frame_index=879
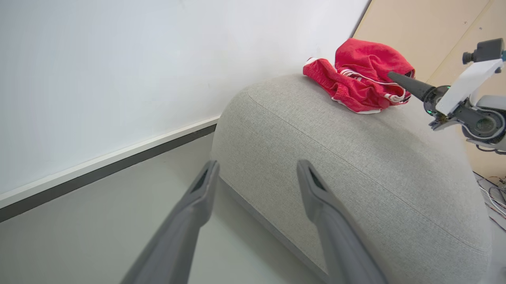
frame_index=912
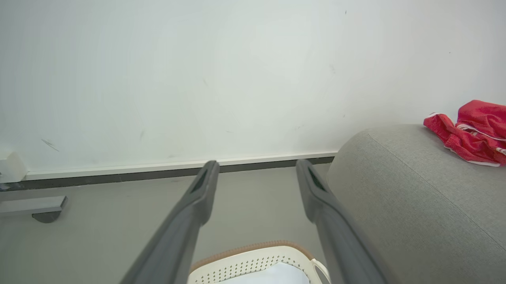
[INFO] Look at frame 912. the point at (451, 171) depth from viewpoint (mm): 404
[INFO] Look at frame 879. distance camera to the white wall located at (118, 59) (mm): 390
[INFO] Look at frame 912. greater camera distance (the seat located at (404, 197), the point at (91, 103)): point at (91, 103)
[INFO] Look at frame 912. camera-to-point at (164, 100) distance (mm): 590
